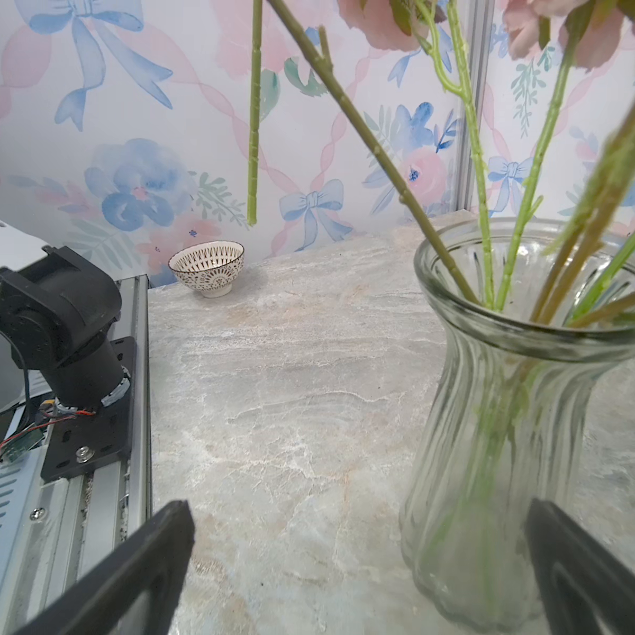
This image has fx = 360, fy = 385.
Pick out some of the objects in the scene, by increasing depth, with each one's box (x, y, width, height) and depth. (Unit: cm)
patterned bowl: [168, 241, 76, 57]; 51.8 cm
pink flower: [136, 211, 85, 73]; 65.5 cm
pink flower: [400, 147, 47, 59]; 83.5 cm

